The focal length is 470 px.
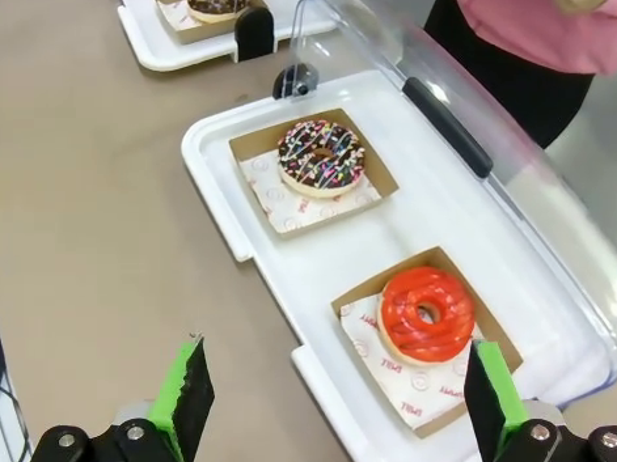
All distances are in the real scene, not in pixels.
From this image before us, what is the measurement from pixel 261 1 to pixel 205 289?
0.438m

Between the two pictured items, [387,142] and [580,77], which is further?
[580,77]

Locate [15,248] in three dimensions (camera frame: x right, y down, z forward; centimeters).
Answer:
(-31.6, 1.9, 44.3)

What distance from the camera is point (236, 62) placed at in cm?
61.3

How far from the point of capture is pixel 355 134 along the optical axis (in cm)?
52.2

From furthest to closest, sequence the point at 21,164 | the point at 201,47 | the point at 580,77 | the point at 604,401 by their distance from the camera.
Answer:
1. the point at 580,77
2. the point at 201,47
3. the point at 21,164
4. the point at 604,401

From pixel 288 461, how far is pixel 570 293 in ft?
0.864

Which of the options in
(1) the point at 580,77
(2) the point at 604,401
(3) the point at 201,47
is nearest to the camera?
(2) the point at 604,401

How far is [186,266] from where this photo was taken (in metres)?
0.457

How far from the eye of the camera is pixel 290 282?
450mm

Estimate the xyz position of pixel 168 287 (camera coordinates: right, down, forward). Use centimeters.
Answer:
(-13.6, 5.4, 44.2)

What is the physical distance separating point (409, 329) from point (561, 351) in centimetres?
19.0

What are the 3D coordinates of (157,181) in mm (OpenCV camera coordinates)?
(-167, -54, 504)

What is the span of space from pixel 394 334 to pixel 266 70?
0.394 m

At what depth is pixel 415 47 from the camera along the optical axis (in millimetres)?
375

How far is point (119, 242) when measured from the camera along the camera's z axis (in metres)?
0.461

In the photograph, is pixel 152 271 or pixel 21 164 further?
pixel 21 164

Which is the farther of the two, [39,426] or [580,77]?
[580,77]

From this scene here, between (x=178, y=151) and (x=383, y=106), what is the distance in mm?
262

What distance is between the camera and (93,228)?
466mm

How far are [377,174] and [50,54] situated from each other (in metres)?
0.510

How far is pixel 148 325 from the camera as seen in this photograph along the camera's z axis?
422 mm

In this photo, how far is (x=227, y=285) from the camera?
45.1cm
